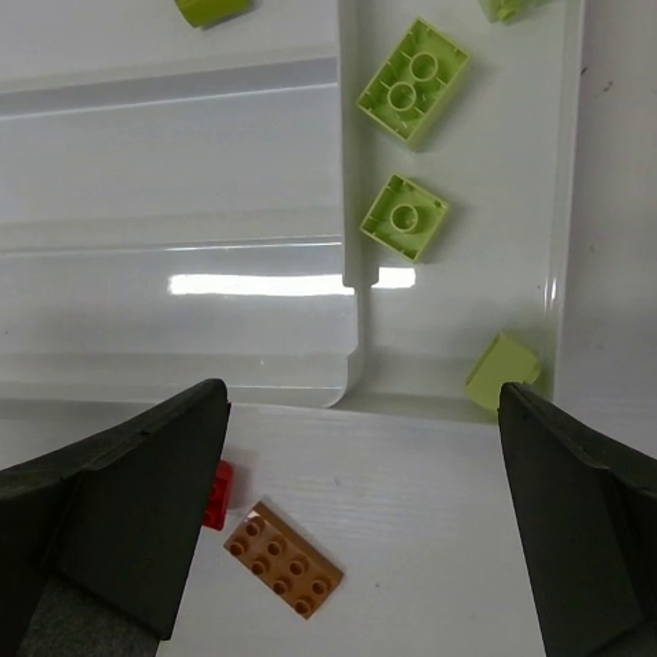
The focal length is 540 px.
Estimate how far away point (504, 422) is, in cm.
14.3
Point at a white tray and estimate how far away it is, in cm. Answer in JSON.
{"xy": [133, 158], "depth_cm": 29.8}
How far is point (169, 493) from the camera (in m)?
0.110
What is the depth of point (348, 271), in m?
0.268
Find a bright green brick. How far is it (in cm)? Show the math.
Position in the image: (419, 78)
Endpoints: (384, 126), (449, 39)
Span in the image = sqrt((449 - 384)^2 + (126 - 39)^2) = 109 px
True span: about 4.7 cm
Depth = focal length * true span / span in the image = 540 * 4.7 / 109 = 23.3 cm
